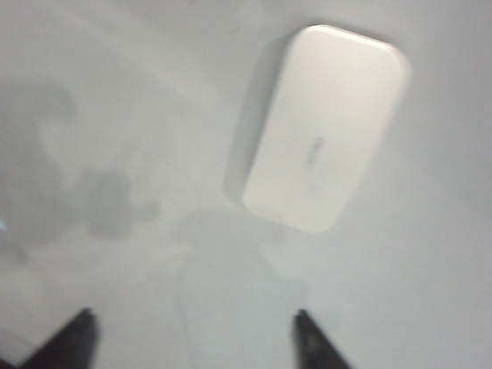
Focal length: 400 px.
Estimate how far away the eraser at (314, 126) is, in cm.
24.6
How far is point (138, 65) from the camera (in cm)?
25.3
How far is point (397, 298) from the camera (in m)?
0.331
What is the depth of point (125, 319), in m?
0.407
